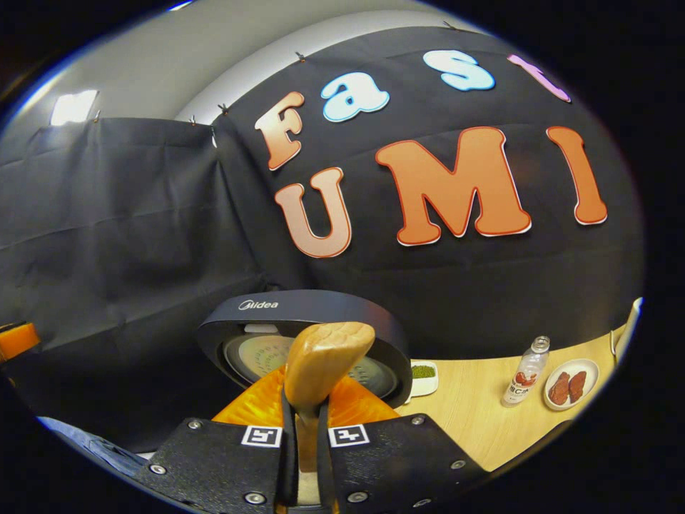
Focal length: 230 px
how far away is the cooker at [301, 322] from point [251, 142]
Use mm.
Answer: 899 mm.
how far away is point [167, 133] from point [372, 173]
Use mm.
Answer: 935 mm.
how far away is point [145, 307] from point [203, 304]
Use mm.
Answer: 217 mm.
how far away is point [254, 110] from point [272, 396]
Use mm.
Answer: 1025 mm.
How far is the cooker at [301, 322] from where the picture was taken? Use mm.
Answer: 117 mm.
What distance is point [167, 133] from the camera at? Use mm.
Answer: 661 mm.
